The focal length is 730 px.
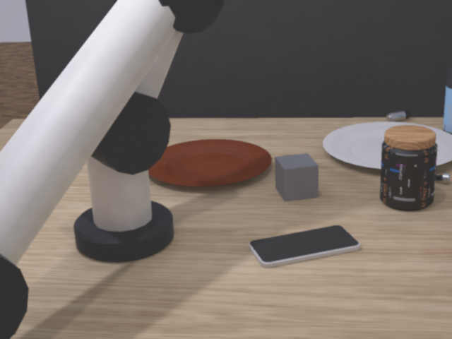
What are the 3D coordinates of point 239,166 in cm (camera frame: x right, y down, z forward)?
(2.3, -0.6, 131.8)

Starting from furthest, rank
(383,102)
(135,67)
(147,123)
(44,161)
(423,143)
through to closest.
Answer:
(383,102) → (423,143) → (147,123) → (135,67) → (44,161)

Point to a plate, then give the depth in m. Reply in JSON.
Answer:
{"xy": [210, 162], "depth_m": 1.339}

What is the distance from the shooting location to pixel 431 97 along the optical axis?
5.643 feet

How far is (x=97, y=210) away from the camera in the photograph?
3.383 feet

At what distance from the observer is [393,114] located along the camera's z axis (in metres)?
1.504

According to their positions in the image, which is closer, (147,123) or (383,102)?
(147,123)

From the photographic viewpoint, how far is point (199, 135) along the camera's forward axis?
1489mm

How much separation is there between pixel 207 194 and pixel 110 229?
233 mm

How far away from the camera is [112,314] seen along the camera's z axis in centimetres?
89.9

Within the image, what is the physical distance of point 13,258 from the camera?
753 mm

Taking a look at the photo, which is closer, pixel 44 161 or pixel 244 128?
pixel 44 161

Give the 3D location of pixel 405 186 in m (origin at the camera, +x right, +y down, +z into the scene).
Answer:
(0.271, 0.025, 1.108)

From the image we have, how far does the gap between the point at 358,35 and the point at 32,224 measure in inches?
43.61

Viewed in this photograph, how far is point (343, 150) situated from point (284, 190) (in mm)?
233

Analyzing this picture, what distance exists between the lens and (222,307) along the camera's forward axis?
0.903 metres

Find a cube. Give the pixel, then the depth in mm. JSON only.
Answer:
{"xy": [296, 176], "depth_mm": 1168}

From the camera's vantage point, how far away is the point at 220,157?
4.463 feet

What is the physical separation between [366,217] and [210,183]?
270mm
